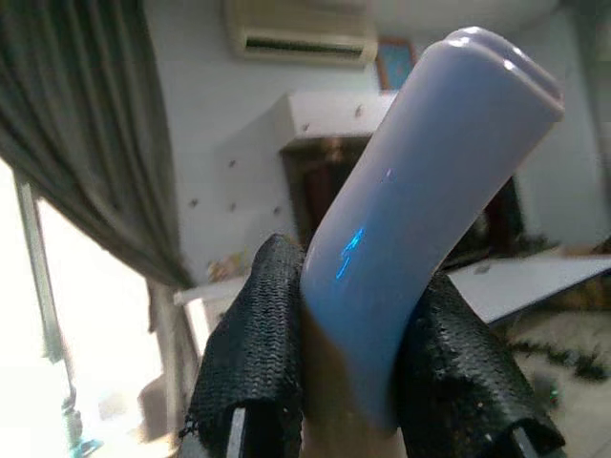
Find the real distance, not the image one, between the spot at pixel x=429, y=56 and the spot at pixel x=453, y=114.

13 millimetres

How far are the spot at pixel x=353, y=286 and the spot at pixel x=389, y=209 from each other?

15 millimetres

Distance of the spot at pixel x=552, y=100 from the lens?

63 millimetres

Please compute the straight-line distance between the spot at pixel x=317, y=312 and the spot at pixel x=343, y=285.

7 millimetres

Depth reading at the spot at pixel x=429, y=56?

68 millimetres

is the spot at pixel x=343, y=285 closer than 50 millimetres to the camera

No

